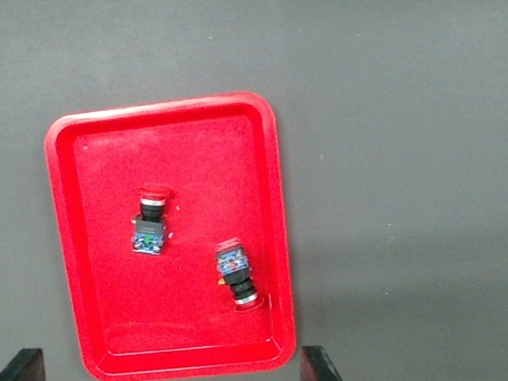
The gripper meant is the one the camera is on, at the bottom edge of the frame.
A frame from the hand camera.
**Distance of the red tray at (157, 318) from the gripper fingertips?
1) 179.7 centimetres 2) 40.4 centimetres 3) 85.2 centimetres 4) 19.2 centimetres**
2

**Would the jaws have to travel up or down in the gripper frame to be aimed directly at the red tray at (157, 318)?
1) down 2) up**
1

